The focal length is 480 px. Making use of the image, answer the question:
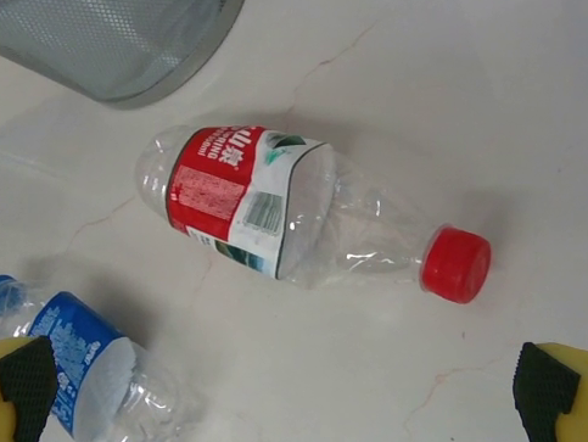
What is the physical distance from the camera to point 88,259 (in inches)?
15.53

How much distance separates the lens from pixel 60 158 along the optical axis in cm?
45.8

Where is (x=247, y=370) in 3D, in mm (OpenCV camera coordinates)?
(-28, 90, 291)

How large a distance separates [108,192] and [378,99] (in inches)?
9.59

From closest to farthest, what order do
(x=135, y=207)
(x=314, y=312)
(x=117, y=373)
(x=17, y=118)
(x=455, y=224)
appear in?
(x=455, y=224)
(x=314, y=312)
(x=117, y=373)
(x=135, y=207)
(x=17, y=118)

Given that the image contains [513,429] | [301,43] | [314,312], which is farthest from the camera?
[301,43]

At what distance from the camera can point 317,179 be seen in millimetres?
266

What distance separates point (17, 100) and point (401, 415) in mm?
535

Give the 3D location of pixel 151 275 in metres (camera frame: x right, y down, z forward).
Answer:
(-0.105, 0.040, 0.353)

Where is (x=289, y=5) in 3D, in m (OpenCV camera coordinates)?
(-0.004, -0.165, 0.356)

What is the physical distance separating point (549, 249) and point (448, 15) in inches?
5.99

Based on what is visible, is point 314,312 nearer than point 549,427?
No

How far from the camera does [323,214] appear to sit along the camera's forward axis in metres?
0.284

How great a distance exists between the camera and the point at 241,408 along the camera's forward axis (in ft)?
0.940

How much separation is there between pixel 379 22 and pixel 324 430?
25.0 centimetres

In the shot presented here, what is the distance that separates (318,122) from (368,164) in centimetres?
5.0

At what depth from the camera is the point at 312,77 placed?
1.070ft

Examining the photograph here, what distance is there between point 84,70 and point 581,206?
322 mm

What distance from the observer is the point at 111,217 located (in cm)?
39.4

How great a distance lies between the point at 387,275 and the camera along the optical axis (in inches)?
10.32

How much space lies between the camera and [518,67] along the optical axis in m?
0.256

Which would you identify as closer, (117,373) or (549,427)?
(549,427)

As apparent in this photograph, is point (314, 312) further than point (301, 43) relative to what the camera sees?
No
